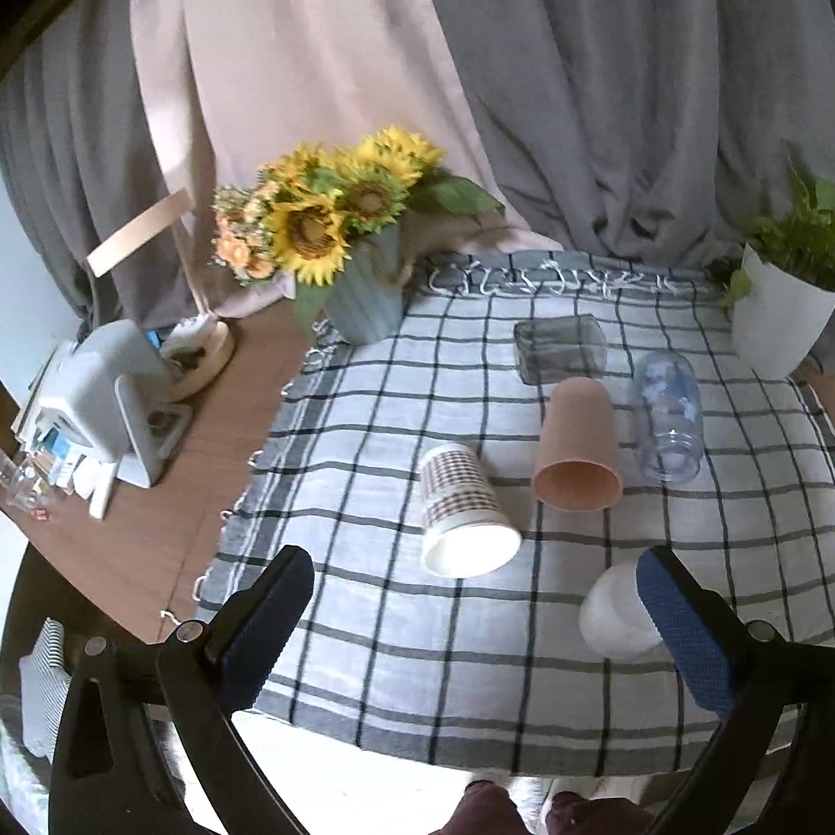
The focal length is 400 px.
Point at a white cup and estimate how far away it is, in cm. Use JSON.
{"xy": [616, 627], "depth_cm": 21.7}
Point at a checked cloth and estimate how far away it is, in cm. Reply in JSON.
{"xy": [399, 659], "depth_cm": 26.6}
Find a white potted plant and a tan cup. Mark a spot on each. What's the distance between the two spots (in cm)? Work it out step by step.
White potted plant: pixel (787, 285), depth ≈ 31.2 cm
Tan cup: pixel (559, 476), depth ≈ 33.5 cm
Difference across the image ≈ 34.1 cm
Depth difference = 33.5 - 31.2 = 2.3 cm
Straight-line distance = √(difference across the image² + depth difference²) = √(34.1² + 2.3²) = 34.2 cm
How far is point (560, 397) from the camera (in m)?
0.35
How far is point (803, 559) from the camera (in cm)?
26.7
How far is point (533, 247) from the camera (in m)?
0.57
